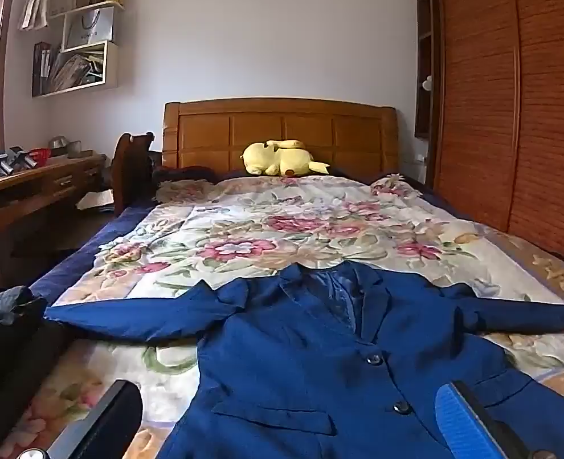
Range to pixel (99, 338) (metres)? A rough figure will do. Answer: 0.5
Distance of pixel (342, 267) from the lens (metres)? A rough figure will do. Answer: 0.8
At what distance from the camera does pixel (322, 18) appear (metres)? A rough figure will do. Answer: 2.0
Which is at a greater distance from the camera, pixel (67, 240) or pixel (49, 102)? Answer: pixel (49, 102)
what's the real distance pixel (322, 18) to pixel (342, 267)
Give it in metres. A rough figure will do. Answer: 1.9
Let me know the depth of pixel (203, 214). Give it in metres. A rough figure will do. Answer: 1.4
